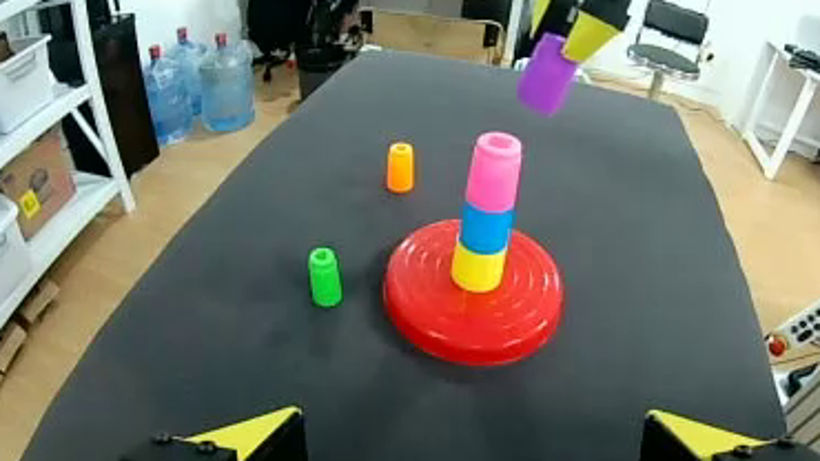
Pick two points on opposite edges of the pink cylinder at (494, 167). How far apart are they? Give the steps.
Physical size ≈ 6.3 cm
Edge pixels: (488, 211), (500, 133)
Apparent size = √((500 − 488)² + (211 − 133)²) = 79 px
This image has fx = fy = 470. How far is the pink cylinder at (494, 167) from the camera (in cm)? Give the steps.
Depth = focal length × physical size / apparent size = 470 × 6.3 / 79 = 37.5 cm
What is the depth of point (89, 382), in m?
0.30
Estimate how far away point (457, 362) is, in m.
0.40
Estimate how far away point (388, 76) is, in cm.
83.8
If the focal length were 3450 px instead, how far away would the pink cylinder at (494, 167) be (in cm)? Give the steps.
Depth = focal length × physical size / apparent size = 3450 × 6.3 / 79 = 275.1 cm
